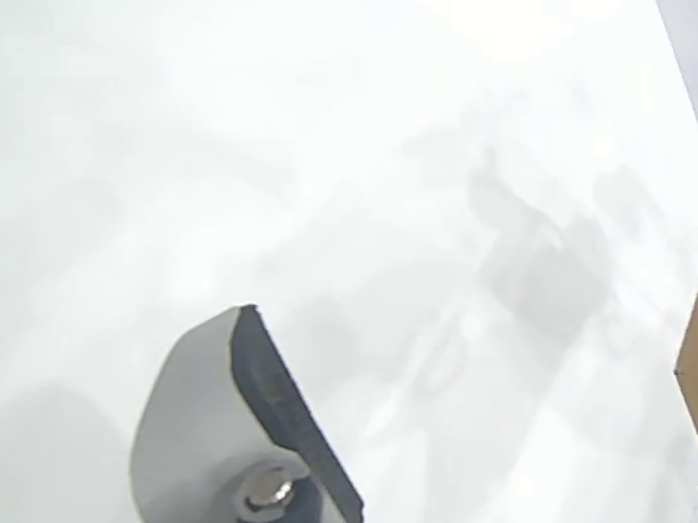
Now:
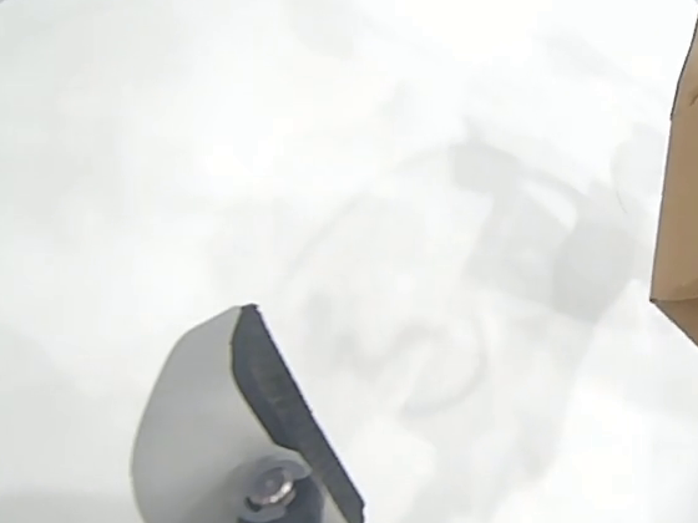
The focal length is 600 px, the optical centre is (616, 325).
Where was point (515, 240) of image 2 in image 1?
[505, 251]
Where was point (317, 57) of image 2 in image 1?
[379, 34]
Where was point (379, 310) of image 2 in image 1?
[385, 286]
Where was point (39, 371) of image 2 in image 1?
[75, 268]
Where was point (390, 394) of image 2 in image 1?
[380, 367]
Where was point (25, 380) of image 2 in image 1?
[60, 274]
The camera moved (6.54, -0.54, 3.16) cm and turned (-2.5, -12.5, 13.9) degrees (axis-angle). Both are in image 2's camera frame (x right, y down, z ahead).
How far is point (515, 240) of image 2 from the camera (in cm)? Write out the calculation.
Same point in image 1: (505, 251)
Lens distortion: small
Corrected for the turn = (505, 251) rotated by (2.5, 12.5, -13.9) degrees = (618, 239)
Parallax in x = 618 − 515 = 103 px
Pixels from centre = 618 − 616 = 2 px
Depth = (focal length × move right − pixels from centre × move ahead) / parallax = (600 × 6.54 − 2 × 3.16) / 103 = (3924 − 6.32) / 103 = 3917.68 / 103 = 38.0 cm
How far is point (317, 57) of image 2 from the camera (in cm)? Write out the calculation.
Same point in image 1: (379, 34)
Lens distortion: too large to triangulate
Estimated depth ≈ 32.0 cm
